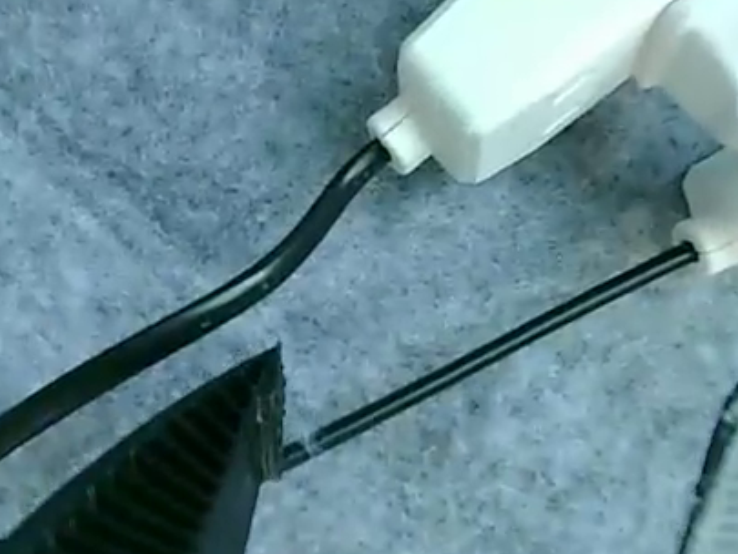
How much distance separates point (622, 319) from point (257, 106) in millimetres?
75

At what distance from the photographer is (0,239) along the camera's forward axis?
13.1 cm

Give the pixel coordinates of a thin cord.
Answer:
(498, 345)

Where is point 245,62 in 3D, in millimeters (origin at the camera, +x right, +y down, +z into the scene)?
(-20, -35, 134)

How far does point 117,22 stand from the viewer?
0.130 meters

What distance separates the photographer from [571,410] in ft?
0.501

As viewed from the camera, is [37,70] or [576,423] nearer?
[37,70]

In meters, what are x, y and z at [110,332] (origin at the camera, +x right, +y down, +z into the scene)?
(-0.044, 0.009, 0.136)

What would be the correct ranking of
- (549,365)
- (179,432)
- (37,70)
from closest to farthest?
(179,432) < (37,70) < (549,365)

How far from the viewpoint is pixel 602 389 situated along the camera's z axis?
153mm

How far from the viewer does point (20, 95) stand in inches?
5.07

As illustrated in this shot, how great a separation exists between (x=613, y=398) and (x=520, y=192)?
0.137ft

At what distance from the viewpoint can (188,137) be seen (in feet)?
0.440

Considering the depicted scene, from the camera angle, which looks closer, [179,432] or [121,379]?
[179,432]

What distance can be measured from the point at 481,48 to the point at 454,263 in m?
0.042

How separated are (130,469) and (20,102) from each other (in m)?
0.066

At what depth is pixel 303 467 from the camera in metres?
0.145

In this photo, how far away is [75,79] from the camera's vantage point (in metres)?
0.130
